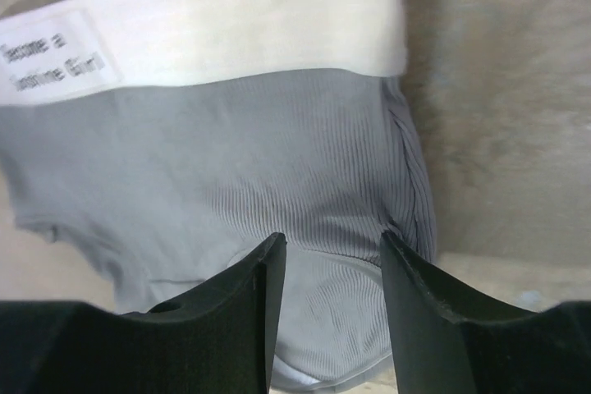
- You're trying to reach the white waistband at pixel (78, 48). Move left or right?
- left
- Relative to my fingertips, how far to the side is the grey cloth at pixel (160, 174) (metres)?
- left by 0.091 m
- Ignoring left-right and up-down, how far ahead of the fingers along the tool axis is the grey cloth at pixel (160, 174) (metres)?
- 0.046 m
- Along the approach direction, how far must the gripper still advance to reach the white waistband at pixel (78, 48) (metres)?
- 0.067 m
